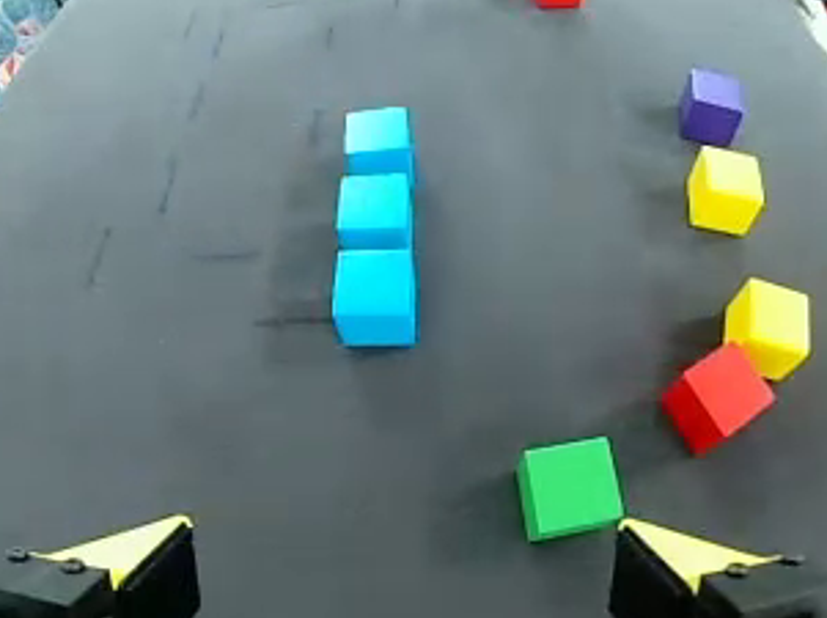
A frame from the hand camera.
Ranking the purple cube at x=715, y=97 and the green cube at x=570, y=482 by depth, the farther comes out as the purple cube.
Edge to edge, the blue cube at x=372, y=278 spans 0.03 meters.
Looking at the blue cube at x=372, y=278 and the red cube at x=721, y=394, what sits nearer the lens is the red cube.
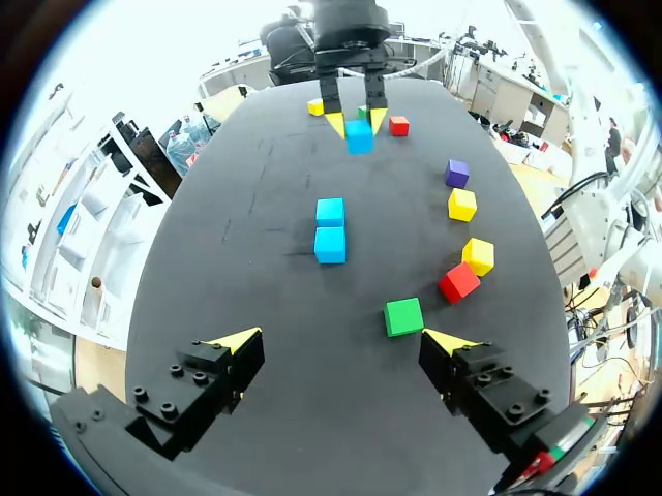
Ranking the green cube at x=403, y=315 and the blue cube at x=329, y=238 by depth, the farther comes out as the blue cube.
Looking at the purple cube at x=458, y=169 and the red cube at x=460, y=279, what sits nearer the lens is the red cube.
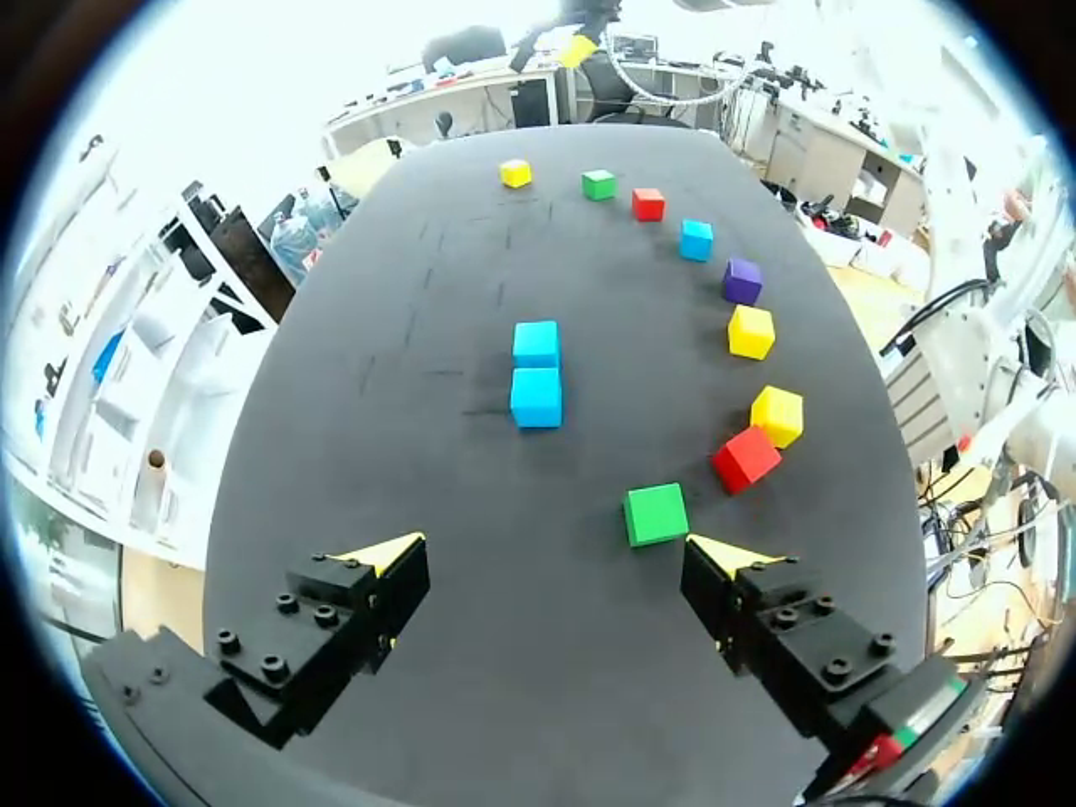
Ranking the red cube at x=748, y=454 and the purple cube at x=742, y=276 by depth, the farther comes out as the purple cube.
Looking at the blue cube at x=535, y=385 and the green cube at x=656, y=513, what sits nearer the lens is the green cube.
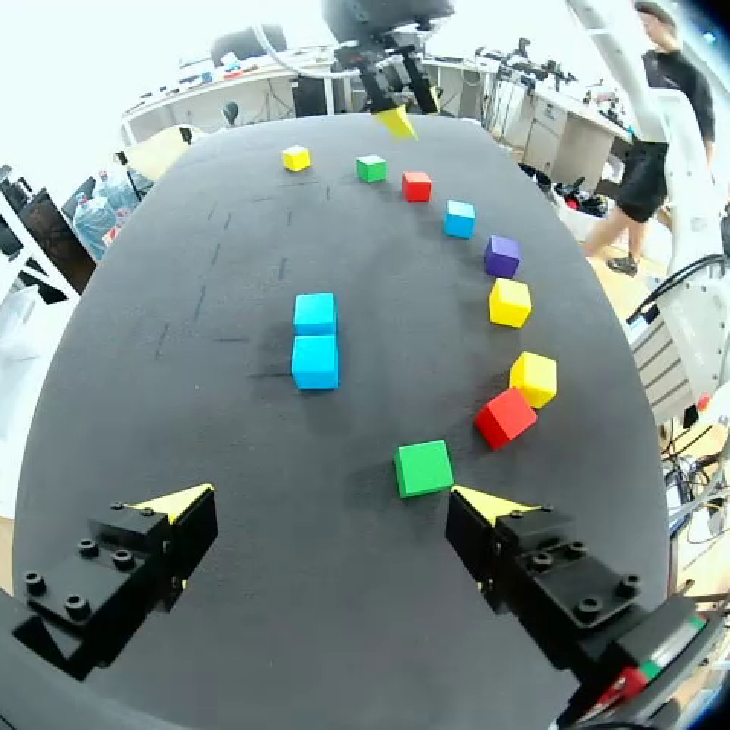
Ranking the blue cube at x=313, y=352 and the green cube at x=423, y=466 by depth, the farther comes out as the blue cube.
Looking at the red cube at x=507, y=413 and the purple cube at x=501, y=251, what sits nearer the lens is the red cube.
